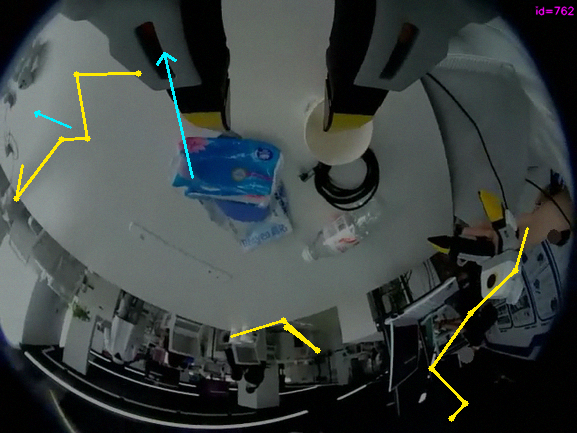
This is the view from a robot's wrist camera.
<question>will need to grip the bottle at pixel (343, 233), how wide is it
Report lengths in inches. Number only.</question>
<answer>2.4</answer>
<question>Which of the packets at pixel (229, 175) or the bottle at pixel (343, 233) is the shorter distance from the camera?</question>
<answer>packets</answer>
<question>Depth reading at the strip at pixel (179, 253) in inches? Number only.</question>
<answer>16.2</answer>
